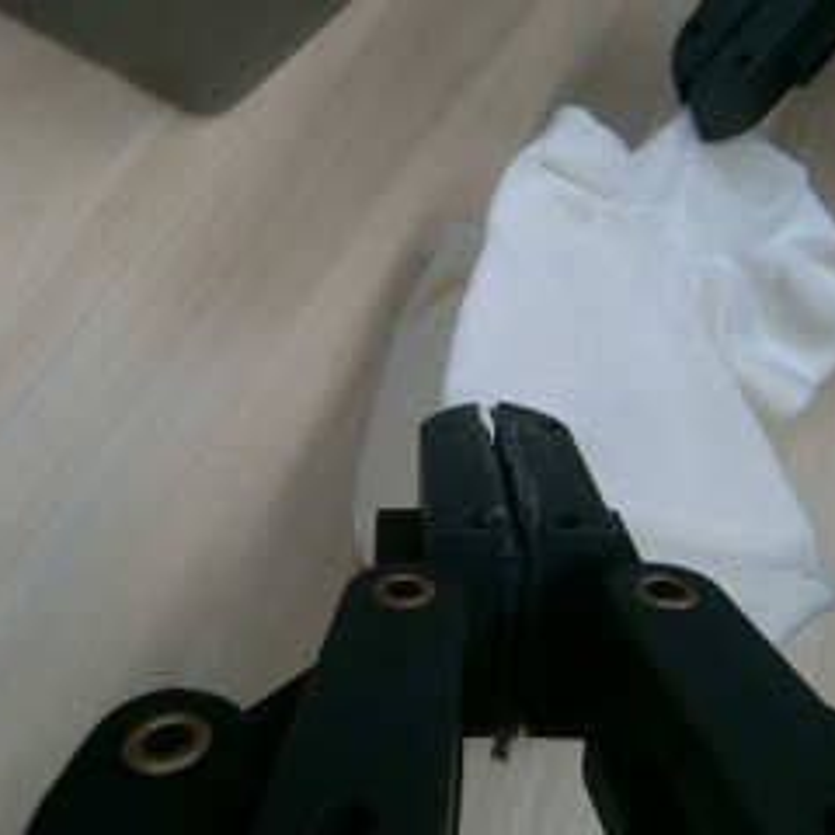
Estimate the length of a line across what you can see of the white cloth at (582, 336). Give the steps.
Physical size ≈ 9.2 cm
Endpoints: (420, 289), (807, 401)
Size in the image = √((807 - 420)² + (401 - 289)²) = 403 px
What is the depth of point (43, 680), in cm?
13.6
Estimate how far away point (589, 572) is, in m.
0.079
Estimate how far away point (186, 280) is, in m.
0.177
